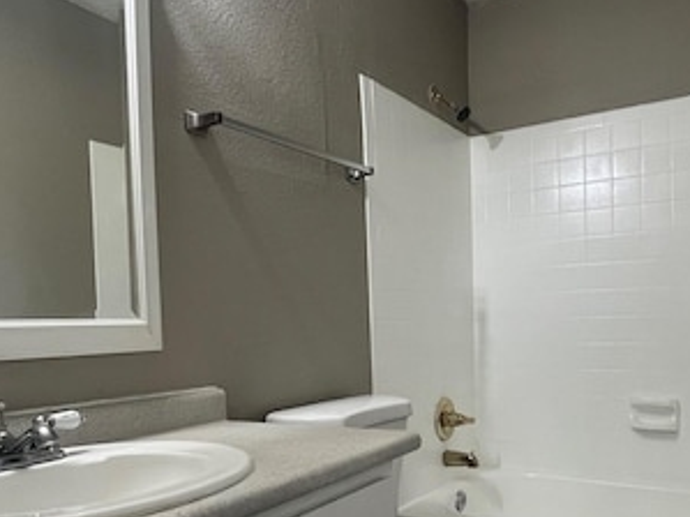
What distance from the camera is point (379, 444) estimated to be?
1011 mm

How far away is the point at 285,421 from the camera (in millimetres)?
1465

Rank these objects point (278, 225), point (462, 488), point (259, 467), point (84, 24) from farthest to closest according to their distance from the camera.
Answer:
1. point (462, 488)
2. point (278, 225)
3. point (84, 24)
4. point (259, 467)

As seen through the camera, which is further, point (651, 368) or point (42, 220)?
point (651, 368)

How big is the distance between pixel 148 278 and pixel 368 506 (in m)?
0.69

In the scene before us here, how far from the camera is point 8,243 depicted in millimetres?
1163

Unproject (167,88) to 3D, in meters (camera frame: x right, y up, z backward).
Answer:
(-0.38, 0.36, -1.46)

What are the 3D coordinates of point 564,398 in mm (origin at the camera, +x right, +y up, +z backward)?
(930, -596, -2290)

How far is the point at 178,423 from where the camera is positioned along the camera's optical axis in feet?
4.30

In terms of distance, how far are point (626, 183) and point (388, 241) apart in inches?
39.0

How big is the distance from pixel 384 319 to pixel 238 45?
3.04 ft

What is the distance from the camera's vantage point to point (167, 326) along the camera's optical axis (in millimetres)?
1373

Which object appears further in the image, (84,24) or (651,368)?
(651,368)

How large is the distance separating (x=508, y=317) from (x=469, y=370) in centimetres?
29

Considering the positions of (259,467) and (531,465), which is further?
(531,465)

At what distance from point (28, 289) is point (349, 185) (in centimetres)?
102

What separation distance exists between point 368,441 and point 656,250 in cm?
165

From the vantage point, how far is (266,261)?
1.64 meters

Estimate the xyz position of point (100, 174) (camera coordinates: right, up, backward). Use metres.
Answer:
(-0.48, 0.15, -1.32)

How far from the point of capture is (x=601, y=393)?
7.22 feet

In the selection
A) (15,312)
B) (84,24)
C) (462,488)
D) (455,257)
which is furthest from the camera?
(455,257)

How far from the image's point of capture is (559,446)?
2.27 m

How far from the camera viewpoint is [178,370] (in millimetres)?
1383
